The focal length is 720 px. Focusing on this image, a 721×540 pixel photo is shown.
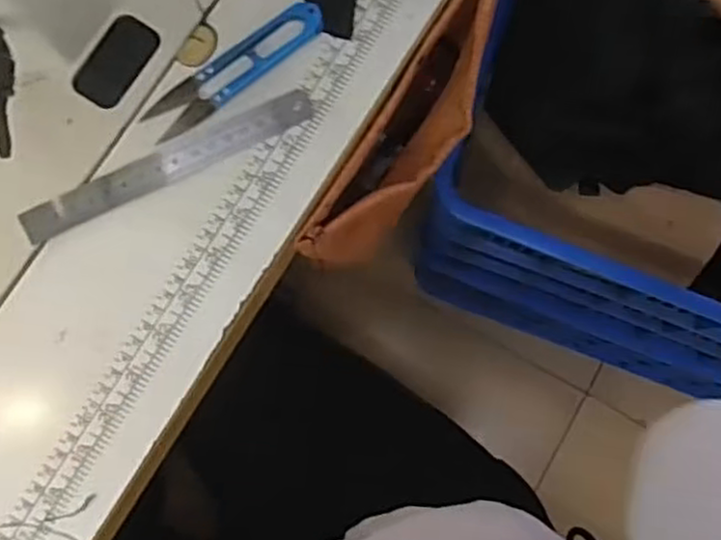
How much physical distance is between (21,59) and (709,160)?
448 mm

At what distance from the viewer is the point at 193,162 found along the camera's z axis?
41.6cm

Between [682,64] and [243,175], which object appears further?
[682,64]

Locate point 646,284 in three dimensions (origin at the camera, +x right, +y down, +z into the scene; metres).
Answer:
(0.263, 0.014, 0.638)

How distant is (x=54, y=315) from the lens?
408mm

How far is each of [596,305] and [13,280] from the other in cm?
60.0

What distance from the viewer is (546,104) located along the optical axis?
1.825ft

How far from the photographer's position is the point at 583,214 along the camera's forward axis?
2.120 feet

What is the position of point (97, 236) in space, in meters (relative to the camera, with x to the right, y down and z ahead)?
(-0.144, -0.019, 0.413)

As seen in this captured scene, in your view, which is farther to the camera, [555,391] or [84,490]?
[555,391]

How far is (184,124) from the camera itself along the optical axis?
16.49 inches

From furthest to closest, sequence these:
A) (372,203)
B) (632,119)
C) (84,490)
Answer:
1. (632,119)
2. (372,203)
3. (84,490)

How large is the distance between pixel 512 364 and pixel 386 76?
83.5 cm

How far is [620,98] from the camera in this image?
1.666 feet

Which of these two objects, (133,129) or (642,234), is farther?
(642,234)

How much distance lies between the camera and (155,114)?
0.420 m

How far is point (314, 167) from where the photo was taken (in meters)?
0.413

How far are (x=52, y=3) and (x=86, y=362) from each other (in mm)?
183

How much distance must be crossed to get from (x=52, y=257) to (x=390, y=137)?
0.278m

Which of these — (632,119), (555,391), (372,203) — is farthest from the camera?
(555,391)

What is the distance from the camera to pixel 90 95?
419mm

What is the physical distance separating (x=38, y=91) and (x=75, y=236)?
8.3 cm

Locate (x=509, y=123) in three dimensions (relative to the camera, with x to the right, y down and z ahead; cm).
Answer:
(12.4, -12.2, 58.7)
